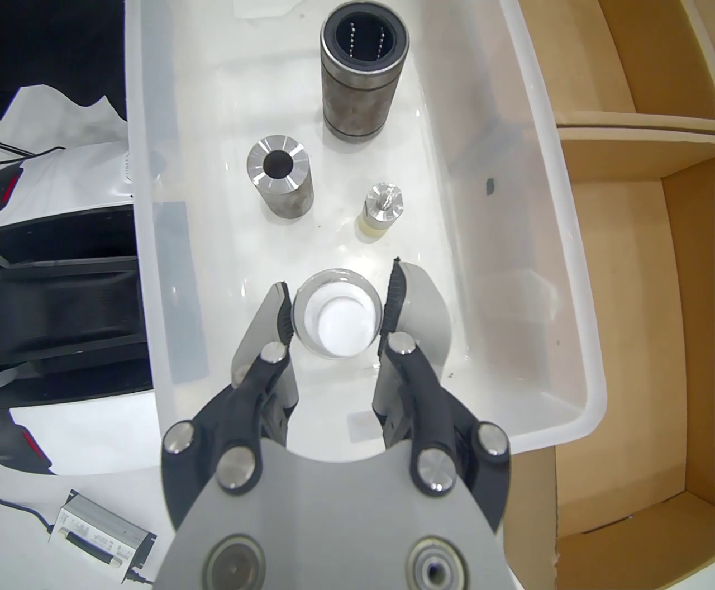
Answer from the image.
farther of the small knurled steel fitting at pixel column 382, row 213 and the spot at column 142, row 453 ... The spot at column 142, row 453.
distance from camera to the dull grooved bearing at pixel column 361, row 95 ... 161 millimetres.
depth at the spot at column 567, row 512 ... 204 millimetres.
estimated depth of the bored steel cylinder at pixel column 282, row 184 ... 160 millimetres.
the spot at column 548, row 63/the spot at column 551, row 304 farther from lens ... The spot at column 548, row 63.
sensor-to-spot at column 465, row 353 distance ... 208 millimetres.
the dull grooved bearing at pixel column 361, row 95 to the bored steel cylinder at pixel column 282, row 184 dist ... 74 millimetres.
